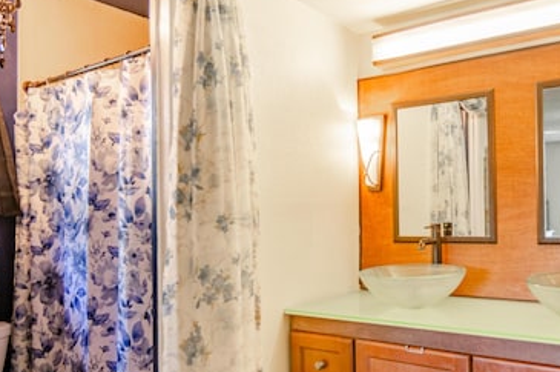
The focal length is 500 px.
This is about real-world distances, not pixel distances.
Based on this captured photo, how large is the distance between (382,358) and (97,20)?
7.92ft

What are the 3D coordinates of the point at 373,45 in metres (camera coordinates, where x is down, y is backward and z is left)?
(-0.70, -2.48, -0.47)

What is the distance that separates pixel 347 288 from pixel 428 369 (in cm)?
80

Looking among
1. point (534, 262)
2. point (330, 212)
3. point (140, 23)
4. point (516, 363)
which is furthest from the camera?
point (140, 23)

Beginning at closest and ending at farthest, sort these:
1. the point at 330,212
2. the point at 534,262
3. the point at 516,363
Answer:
the point at 516,363 < the point at 534,262 < the point at 330,212

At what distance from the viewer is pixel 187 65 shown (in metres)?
1.73

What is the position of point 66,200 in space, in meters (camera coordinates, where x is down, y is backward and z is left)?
(0.07, -2.52, 0.97)

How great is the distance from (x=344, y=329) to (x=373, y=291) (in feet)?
0.64

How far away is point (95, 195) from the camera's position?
7.64ft

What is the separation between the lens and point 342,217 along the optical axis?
98.0 inches

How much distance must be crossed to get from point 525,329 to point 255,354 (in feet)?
3.04

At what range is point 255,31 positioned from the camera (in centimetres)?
211

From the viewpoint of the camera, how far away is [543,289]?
152 centimetres

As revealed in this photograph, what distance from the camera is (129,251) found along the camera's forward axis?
2062mm

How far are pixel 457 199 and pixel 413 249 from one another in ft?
1.11

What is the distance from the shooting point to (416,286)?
6.20 ft

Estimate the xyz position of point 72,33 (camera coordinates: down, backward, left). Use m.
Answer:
(-0.82, -2.97, 1.10)

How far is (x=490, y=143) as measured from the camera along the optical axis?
2165 mm

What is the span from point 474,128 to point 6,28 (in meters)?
2.03

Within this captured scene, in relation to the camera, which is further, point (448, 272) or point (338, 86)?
point (338, 86)

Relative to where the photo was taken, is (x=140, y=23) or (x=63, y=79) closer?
(x=63, y=79)

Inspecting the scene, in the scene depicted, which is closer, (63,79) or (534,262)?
(534,262)

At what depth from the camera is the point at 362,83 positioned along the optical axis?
2.61 metres
